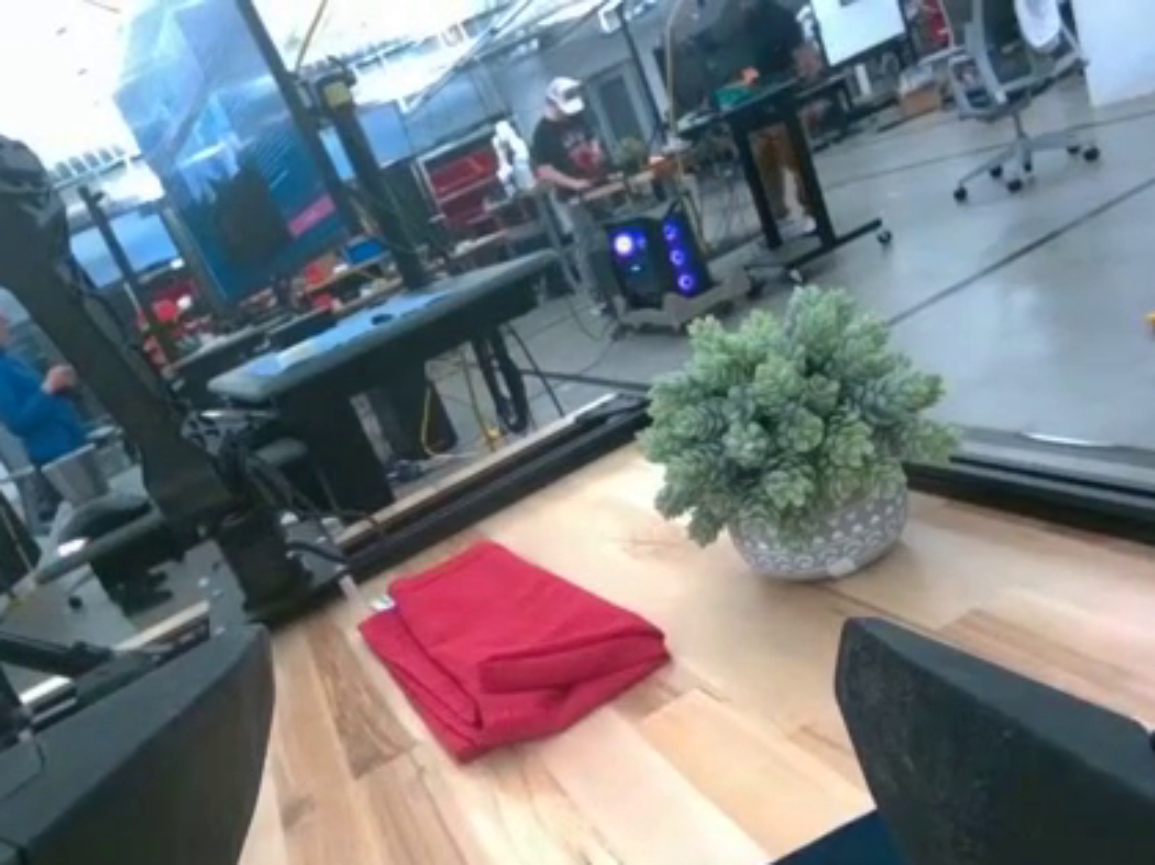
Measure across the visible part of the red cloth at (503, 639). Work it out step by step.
Actual size ≈ 12.1 cm
Edges: (412, 700), (578, 590)
Apparent size = √((578 − 412)² + (700 − 590)²) = 199 px
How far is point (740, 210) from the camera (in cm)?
449.3
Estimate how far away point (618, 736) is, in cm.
42.7
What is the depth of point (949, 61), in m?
4.817
